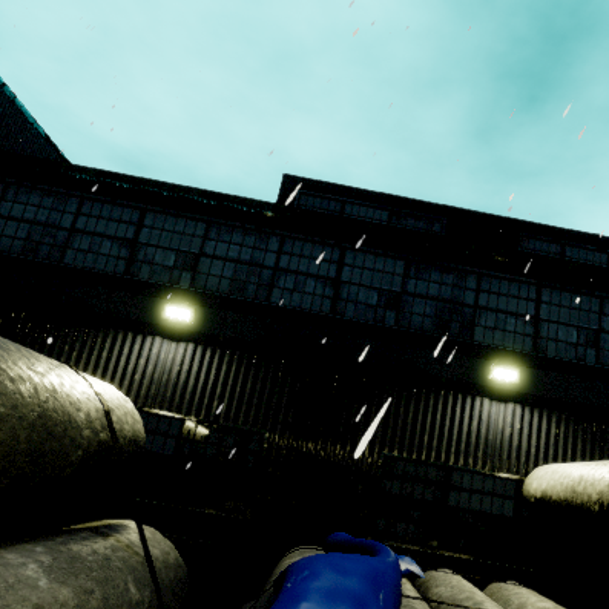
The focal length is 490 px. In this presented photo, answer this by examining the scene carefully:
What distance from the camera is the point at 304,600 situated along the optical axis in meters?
3.13

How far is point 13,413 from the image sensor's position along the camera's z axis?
410 centimetres

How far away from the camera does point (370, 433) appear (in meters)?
1.62

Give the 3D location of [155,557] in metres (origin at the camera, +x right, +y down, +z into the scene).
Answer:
(-1.72, 2.97, 5.63)

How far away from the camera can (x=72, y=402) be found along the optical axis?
16.9 feet

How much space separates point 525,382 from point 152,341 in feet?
22.2

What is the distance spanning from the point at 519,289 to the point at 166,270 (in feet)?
22.1

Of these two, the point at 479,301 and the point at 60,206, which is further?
the point at 60,206

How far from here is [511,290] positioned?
9250mm

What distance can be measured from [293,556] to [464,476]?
334cm

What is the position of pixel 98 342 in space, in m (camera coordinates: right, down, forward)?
(-3.57, 0.74, 9.11)

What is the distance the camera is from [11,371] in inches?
170

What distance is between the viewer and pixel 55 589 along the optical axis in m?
3.73

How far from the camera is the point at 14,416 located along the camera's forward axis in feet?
13.5

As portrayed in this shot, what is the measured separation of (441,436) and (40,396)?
616cm

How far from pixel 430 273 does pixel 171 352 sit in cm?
503

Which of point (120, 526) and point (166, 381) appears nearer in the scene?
point (120, 526)

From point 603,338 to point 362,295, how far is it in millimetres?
4707

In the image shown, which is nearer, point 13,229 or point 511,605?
point 511,605

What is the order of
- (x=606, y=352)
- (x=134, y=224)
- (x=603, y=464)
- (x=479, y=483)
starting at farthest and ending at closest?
(x=134, y=224)
(x=606, y=352)
(x=479, y=483)
(x=603, y=464)

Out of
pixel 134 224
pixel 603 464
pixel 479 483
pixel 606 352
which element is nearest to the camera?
pixel 603 464

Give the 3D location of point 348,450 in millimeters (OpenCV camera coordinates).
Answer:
(788, 2547, 8235)

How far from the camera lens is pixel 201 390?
344 inches
